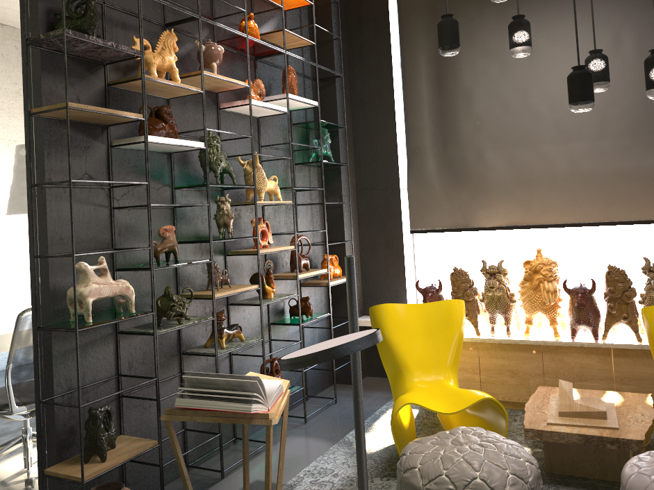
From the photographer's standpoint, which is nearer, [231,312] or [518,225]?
[231,312]

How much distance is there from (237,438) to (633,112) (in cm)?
375

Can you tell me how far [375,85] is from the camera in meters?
5.56

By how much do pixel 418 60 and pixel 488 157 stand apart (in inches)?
42.4

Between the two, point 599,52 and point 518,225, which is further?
point 518,225

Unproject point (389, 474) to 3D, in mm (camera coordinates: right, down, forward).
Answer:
(356, 1302, 3626)

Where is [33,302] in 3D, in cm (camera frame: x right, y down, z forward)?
(-140, 28, 296)

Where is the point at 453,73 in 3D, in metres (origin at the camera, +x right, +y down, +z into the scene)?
(1.09, -1.47, 5.21)

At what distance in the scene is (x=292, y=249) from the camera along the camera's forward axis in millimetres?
4485

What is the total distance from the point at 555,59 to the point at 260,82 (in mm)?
2385

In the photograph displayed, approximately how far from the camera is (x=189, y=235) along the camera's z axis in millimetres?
3881

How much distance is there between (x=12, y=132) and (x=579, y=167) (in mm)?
3997

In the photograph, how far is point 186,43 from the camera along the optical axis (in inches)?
153

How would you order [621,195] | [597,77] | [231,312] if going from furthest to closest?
1. [621,195]
2. [231,312]
3. [597,77]

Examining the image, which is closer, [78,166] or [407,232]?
[78,166]

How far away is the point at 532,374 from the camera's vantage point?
452 cm

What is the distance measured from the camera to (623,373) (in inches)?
167

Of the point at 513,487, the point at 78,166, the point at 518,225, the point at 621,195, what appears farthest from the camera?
the point at 518,225

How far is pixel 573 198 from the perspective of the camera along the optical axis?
4874 mm

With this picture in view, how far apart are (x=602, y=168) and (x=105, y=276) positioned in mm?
3732

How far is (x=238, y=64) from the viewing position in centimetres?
440

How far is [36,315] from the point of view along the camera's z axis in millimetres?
2893

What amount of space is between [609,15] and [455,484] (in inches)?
148
